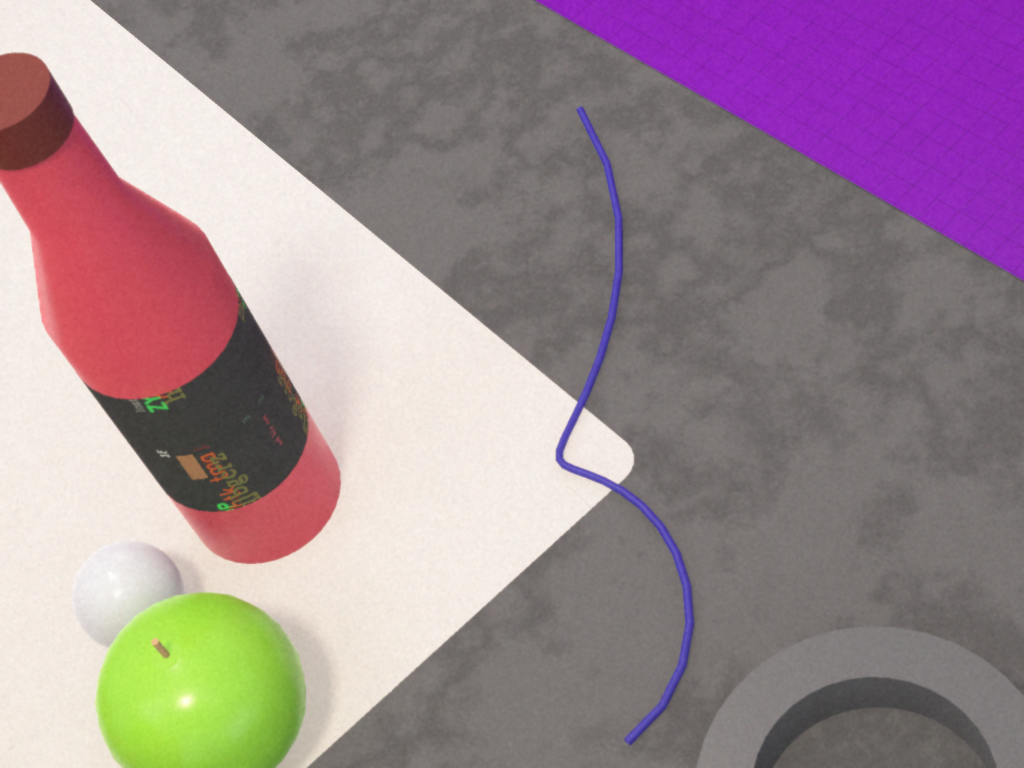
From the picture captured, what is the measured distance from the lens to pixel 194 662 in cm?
62.4

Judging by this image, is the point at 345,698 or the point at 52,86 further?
the point at 345,698

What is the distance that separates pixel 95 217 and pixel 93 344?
0.047 metres

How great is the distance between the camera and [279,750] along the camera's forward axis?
638mm

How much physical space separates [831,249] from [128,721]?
316mm

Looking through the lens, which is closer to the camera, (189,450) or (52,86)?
(52,86)

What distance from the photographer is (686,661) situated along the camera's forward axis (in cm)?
65.3

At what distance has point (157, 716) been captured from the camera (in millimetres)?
620

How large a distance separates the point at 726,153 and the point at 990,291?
0.126 meters

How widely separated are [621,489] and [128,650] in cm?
18.4

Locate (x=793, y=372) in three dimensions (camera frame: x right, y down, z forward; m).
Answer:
(0.104, -0.004, 0.710)

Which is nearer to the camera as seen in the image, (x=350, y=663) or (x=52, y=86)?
(x=52, y=86)

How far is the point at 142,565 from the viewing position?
0.683 meters

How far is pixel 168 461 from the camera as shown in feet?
2.157

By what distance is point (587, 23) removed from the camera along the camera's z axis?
2053 mm

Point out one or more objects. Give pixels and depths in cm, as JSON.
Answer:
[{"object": "bottle", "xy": [161, 335], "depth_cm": 60.3}]

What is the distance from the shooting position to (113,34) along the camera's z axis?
0.896 meters

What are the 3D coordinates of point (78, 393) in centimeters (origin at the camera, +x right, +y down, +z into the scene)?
(-17.7, 0.4, 78.1)
